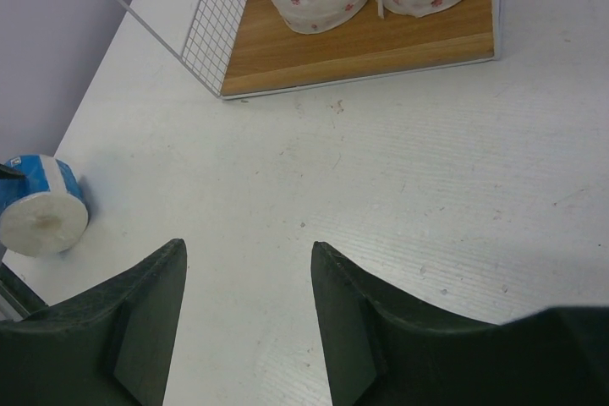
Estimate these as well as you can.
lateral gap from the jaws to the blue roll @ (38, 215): Left: 28.0 cm.
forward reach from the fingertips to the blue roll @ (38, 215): 21.2 cm.
